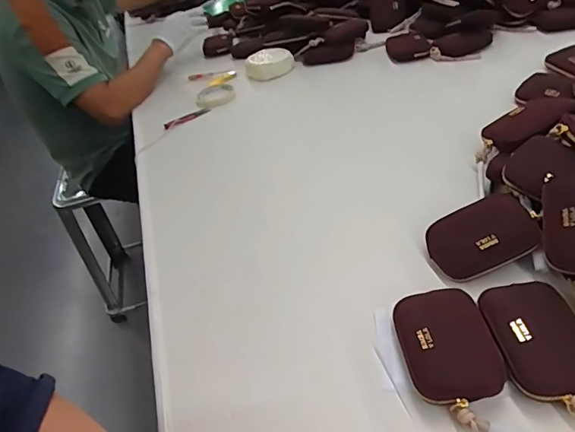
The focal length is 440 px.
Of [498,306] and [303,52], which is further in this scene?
[303,52]

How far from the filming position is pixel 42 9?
37.57 inches

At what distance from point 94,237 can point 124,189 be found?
550mm

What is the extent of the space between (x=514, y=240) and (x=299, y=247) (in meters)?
0.597

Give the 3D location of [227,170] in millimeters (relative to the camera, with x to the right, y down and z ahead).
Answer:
(-136, -102, 1000)

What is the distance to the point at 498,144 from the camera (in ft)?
2.100

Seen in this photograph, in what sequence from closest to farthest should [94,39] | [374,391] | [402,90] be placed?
1. [374,391]
2. [402,90]
3. [94,39]

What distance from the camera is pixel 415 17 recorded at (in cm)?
110.9

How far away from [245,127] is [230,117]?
0.042 meters

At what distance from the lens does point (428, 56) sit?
973mm

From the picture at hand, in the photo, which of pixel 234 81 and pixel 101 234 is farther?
pixel 101 234

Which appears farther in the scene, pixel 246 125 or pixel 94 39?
pixel 94 39

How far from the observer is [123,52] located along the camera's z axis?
4.238 ft

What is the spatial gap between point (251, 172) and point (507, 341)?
27.65 inches

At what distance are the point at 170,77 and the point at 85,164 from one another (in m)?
0.361

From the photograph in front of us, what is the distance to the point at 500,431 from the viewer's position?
0.376m

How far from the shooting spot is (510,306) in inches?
17.32

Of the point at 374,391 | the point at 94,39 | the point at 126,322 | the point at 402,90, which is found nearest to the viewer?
the point at 374,391

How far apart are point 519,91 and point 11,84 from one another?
118.7 cm

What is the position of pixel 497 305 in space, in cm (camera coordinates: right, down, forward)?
(21.0, 9.0, 44.4)

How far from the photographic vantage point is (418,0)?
43.40 inches

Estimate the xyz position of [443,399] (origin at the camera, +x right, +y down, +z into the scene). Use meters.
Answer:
(0.141, 0.165, 0.398)

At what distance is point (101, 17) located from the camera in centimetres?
119.7
